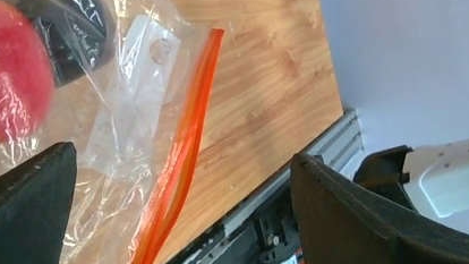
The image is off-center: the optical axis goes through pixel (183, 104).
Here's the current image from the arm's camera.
**Question:** Find the displacement vector from the gripper fingertips to the orange zip strip, in centimetres, with components along the camera axes, x right, y up, z forward.
**Answer:** (-0.8, -4.0, 14.2)

